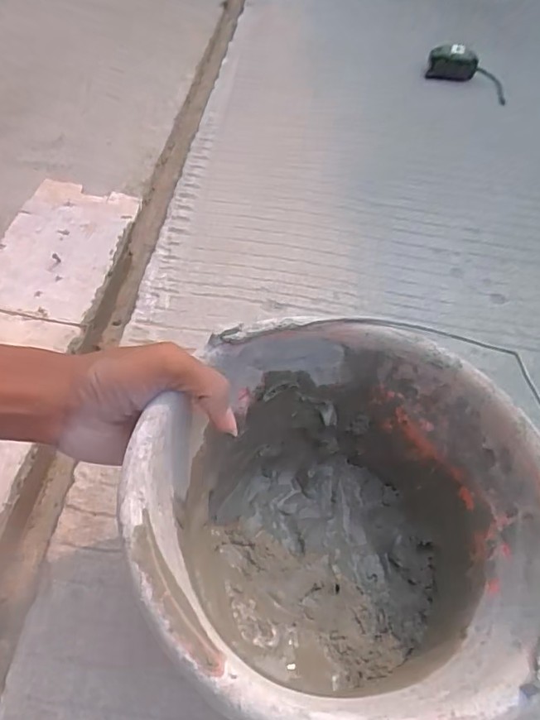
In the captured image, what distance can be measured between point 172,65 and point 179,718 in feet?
3.23

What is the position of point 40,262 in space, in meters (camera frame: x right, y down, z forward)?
(-0.246, -0.104, 0.578)

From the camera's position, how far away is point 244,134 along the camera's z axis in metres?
0.86

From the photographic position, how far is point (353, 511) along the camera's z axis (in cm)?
42.1

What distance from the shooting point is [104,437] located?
31.9cm

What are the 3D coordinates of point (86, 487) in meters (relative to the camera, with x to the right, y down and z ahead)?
(-0.153, 0.106, 0.450)

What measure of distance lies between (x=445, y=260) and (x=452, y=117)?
1.589 ft

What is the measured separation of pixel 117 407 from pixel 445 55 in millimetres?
1080

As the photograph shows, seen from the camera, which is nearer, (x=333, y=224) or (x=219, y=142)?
(x=333, y=224)

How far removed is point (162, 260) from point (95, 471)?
11.05 inches

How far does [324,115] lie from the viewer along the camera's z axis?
909 mm

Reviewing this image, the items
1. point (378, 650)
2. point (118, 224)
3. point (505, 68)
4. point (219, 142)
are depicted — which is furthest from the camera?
point (505, 68)

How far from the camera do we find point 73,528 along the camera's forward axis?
0.43 m

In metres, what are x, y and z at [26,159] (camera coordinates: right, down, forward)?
(-0.322, -0.266, 0.715)

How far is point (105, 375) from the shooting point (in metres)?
0.30

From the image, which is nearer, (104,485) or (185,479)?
(185,479)

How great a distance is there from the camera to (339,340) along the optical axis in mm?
372

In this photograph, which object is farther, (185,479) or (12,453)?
(12,453)

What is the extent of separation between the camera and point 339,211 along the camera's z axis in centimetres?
74.1

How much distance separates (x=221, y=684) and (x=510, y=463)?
0.21 m

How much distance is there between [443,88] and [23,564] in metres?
1.09

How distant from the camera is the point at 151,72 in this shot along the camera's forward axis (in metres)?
0.95

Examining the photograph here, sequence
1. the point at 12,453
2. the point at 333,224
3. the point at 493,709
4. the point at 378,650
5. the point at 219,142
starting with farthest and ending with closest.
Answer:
the point at 219,142 → the point at 333,224 → the point at 12,453 → the point at 378,650 → the point at 493,709
